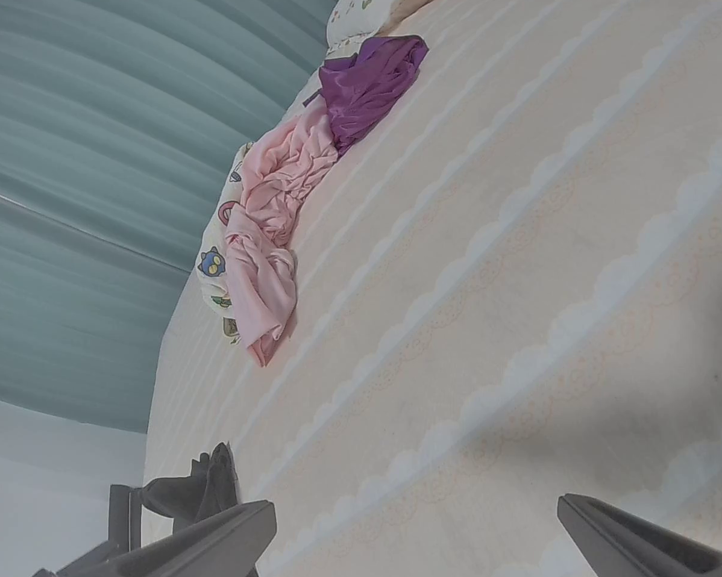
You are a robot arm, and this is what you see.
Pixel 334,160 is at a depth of 17 inches.
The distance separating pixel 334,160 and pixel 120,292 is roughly 72 inches.
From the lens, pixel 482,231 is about 7 inches away.
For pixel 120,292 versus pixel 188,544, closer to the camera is pixel 188,544.
